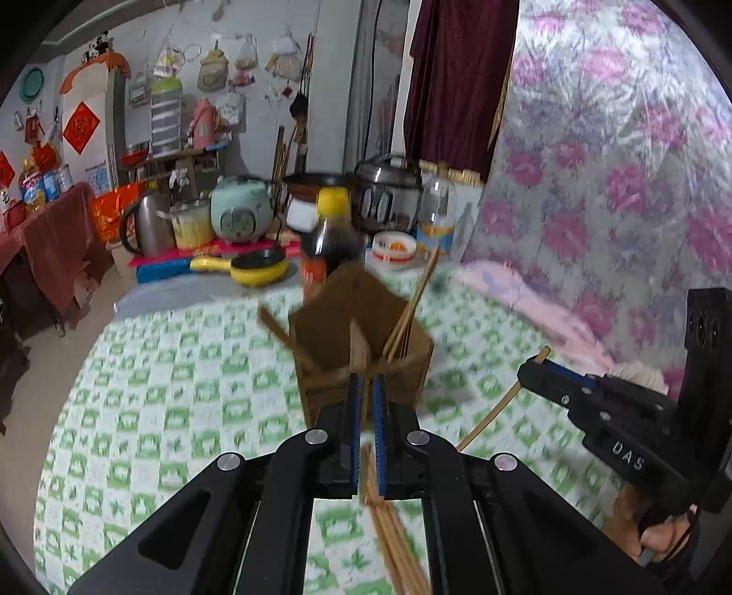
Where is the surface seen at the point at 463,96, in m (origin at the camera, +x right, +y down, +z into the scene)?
(0.297, -0.667, 0.644)

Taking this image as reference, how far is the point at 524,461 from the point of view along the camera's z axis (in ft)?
0.95

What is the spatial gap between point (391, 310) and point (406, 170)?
0.78 meters

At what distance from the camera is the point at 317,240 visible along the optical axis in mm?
286

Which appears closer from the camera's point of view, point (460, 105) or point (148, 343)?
point (148, 343)

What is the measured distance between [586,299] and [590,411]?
51.0 centimetres

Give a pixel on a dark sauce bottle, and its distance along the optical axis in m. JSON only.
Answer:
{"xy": [327, 247], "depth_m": 0.284}

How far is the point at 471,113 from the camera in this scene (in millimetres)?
584

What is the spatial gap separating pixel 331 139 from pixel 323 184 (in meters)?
1.36

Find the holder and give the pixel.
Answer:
[361, 330]

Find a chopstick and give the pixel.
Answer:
[366, 463]

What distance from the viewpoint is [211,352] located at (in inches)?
17.09

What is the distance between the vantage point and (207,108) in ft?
4.24

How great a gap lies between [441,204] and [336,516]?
29.54 inches

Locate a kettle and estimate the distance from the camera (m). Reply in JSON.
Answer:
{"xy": [144, 228], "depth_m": 0.709}

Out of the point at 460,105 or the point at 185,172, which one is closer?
the point at 460,105

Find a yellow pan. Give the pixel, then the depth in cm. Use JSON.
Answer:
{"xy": [256, 270], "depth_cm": 62.7}

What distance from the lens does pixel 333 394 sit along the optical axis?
283 millimetres

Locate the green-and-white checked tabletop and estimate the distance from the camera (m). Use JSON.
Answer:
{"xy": [182, 412], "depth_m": 0.321}

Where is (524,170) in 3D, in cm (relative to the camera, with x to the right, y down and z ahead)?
(37.5, -34.0, 53.7)

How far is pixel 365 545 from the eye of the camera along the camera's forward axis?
213mm

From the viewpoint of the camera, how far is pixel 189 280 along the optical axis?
66.4 cm

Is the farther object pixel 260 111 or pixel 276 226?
pixel 260 111
